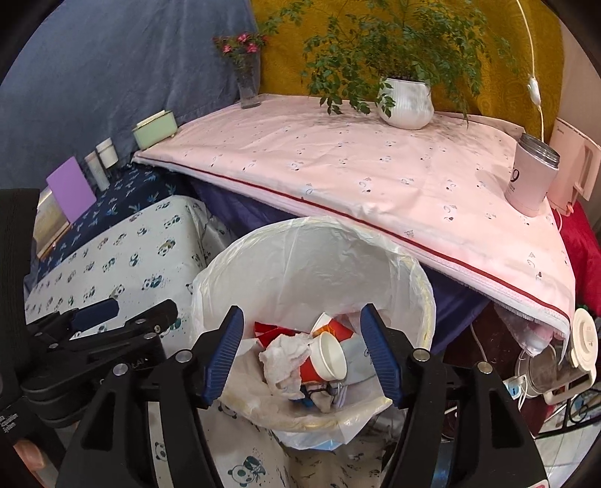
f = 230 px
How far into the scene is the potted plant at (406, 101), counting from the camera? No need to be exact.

43 cm

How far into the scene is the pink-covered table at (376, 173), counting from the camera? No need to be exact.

34 cm

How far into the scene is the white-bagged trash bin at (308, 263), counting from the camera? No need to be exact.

35 cm

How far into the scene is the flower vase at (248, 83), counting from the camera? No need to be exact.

84 cm

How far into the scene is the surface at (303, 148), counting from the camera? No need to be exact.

44 cm

